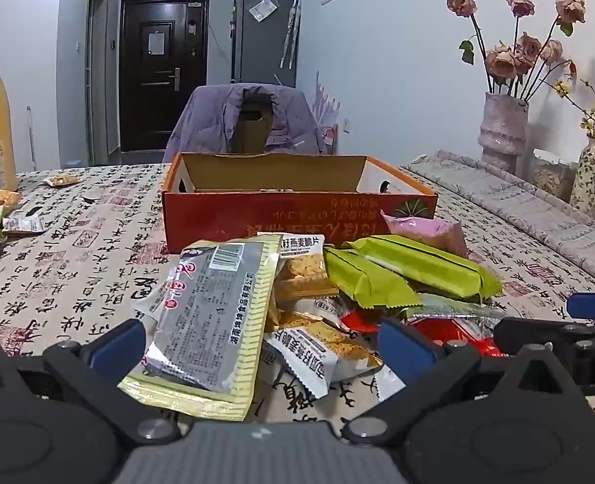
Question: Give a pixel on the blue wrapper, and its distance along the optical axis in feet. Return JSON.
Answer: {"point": null, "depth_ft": null}

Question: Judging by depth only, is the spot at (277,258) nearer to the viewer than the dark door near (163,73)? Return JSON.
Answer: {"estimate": true}

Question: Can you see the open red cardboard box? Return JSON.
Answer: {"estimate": true}

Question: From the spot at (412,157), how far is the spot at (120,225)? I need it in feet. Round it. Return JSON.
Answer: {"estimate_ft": 4}

